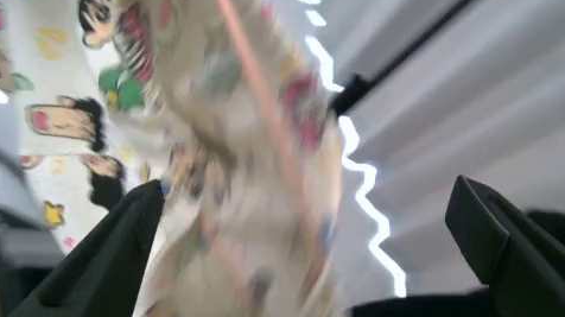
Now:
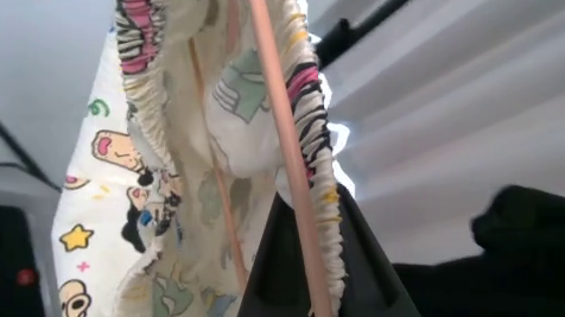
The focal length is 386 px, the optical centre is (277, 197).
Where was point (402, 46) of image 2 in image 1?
[411, 88]
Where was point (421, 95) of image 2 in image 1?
[435, 131]
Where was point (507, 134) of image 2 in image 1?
[524, 162]
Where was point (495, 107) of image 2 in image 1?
[508, 137]
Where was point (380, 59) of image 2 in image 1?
[391, 102]
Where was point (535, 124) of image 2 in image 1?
[550, 150]
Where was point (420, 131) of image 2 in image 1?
[438, 165]
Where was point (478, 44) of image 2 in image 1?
[484, 80]
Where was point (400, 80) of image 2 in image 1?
[412, 119]
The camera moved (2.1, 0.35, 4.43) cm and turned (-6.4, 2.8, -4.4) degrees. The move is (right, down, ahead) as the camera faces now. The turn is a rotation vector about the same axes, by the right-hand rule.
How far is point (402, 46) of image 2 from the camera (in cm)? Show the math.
In image 1: (411, 88)
Lens distortion: small
Corrected for the turn = (411, 88) rotated by (6.4, -2.8, 4.4) degrees = (404, 52)
Disparity in y = 52 - 46 = 6 px, too small to triangulate
Estimated depth ≈ 114.1 cm
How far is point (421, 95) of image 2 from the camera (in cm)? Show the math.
In image 1: (435, 131)
Lens distortion: small
Corrected for the turn = (435, 131) rotated by (6.4, -2.8, 4.4) degrees = (423, 99)
Disparity in y = 99 - 95 = 4 px, too small to triangulate
Estimated depth ≈ 112.3 cm
